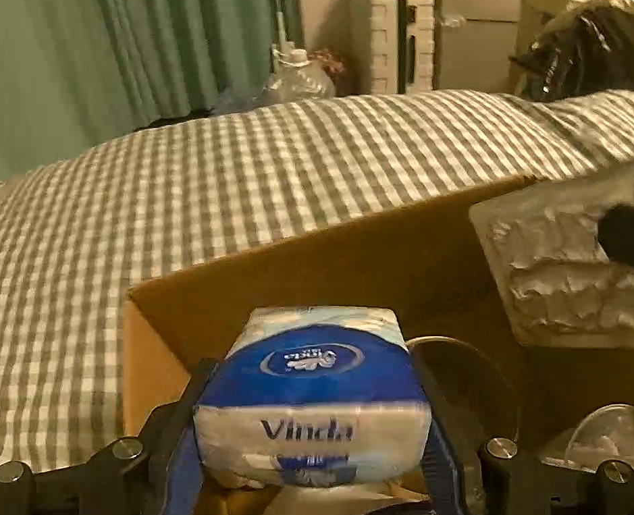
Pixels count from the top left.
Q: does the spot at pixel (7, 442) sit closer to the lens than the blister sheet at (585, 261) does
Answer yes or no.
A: no
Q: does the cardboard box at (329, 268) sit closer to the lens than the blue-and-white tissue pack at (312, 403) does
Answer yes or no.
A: no
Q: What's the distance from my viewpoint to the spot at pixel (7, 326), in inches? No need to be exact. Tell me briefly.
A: Looking through the camera, the spot at pixel (7, 326) is about 11 in away.
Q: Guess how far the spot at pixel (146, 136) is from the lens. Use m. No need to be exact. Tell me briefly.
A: The z-distance from the camera to the spot at pixel (146, 136) is 0.47 m.
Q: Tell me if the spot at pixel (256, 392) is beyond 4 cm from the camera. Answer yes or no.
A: yes
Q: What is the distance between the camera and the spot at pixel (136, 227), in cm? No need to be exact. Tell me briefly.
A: The z-distance from the camera to the spot at pixel (136, 227) is 35 cm.
